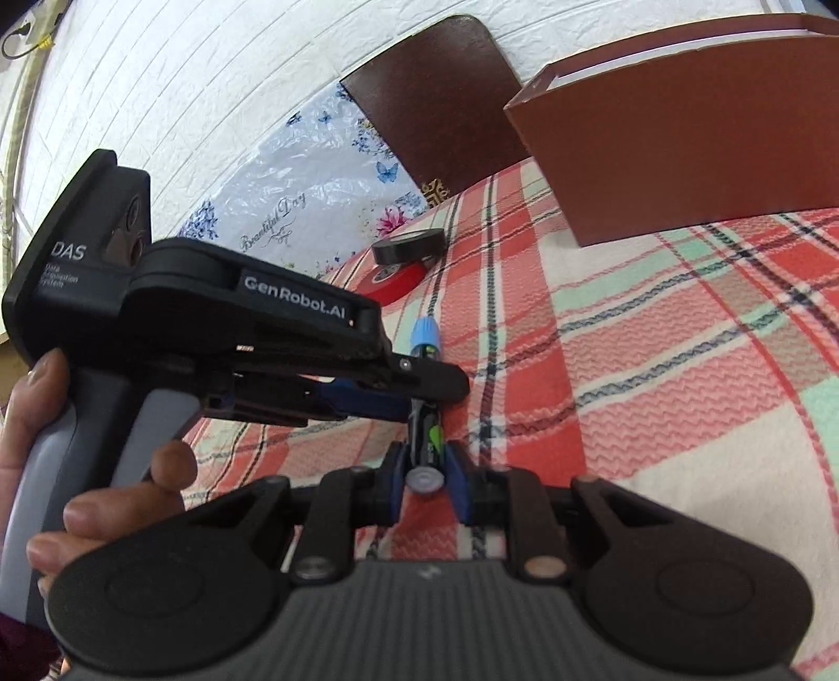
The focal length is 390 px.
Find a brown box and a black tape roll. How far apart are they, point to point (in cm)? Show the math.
Brown box: pixel (727, 131), depth ≈ 12.7 cm
Black tape roll: pixel (409, 246), depth ≈ 34.5 cm
Offset across the image ≈ 16.8 cm
Depth offset = 34.5 - 12.7 = 21.8 cm
Total distance = √(offset across the image² + depth offset²) = √(16.8² + 21.8²) = 27.5 cm
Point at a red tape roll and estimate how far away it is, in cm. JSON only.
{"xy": [386, 284], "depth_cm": 35.0}
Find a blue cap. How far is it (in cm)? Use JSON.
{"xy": [423, 334], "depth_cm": 22.7}
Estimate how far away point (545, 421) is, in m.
0.151
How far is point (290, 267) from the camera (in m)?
0.628
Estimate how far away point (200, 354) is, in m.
0.115
